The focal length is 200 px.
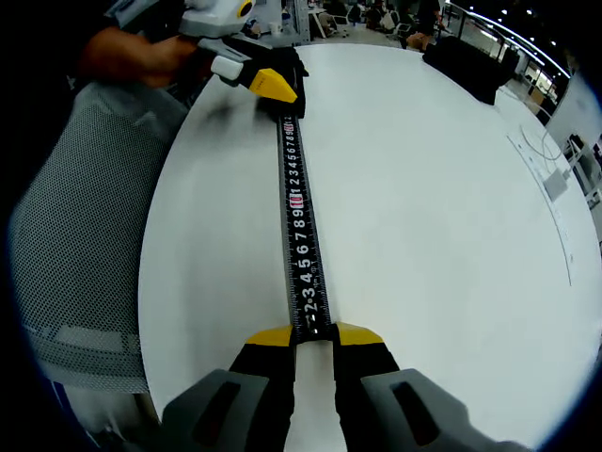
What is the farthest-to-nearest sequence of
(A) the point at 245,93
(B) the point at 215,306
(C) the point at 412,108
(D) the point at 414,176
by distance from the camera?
(A) the point at 245,93, (C) the point at 412,108, (D) the point at 414,176, (B) the point at 215,306

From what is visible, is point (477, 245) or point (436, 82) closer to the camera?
point (477, 245)

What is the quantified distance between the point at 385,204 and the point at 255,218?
0.358 feet

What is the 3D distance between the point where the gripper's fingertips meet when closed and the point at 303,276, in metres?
0.03

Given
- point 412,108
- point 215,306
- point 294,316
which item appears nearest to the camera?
point 294,316

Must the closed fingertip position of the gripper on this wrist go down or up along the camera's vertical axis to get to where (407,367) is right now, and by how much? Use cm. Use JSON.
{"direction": "down", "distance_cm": 3.6}

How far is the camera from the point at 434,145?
18.4 centimetres

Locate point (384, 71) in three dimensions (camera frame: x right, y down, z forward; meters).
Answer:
(0.147, -0.311, 0.275)

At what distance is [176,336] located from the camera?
0.412 feet

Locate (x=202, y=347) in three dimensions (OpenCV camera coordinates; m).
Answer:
(-0.084, 0.091, 0.123)

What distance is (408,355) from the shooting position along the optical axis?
110mm

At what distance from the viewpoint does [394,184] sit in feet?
0.54

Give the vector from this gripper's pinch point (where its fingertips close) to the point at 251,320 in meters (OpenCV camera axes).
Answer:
(-0.045, 0.003, 0.005)

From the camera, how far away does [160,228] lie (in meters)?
0.17

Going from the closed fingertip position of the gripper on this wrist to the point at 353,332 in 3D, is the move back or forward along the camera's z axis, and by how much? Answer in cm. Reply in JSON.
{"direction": "back", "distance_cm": 3.5}

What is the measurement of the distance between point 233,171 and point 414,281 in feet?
0.63

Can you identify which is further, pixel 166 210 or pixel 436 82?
pixel 436 82

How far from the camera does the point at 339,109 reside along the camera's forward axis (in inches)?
8.52

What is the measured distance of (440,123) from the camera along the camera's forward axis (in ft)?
0.66

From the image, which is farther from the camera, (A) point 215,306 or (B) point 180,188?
(B) point 180,188

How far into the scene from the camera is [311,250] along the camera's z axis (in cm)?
13.5

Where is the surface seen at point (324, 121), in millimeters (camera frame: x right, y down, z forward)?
(18, -127, 207)

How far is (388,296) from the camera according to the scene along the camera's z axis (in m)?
0.13

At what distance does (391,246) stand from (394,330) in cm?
6.4

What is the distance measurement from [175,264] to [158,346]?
0.08 metres

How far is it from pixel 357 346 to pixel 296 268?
0.209ft

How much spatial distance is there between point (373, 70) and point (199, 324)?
1.512 feet
